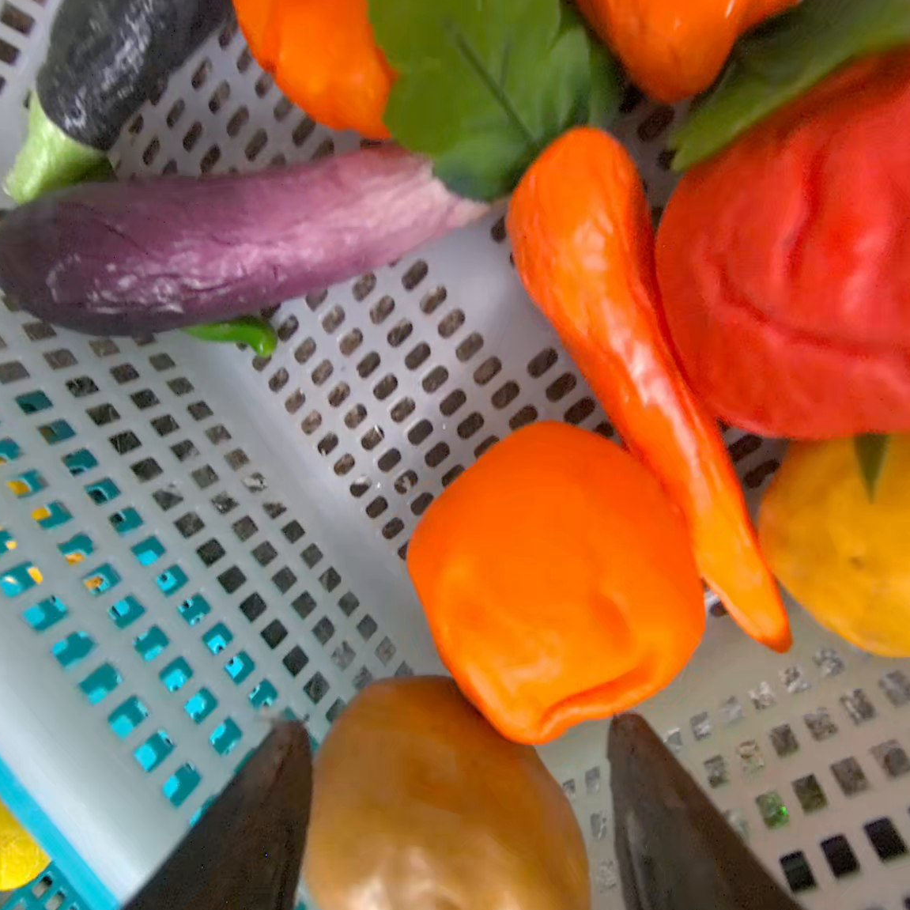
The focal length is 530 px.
Q1. If this photo were printed on thin paper and viewed through the back against a light, would the purple eggplant appear to the left or right of the carrot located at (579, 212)?
A) left
B) right
A1. B)

Q2. Scanning the photo from its right edge to its left, does the centre come after or before the purple eggplant?
A) after
B) before
A2. B)

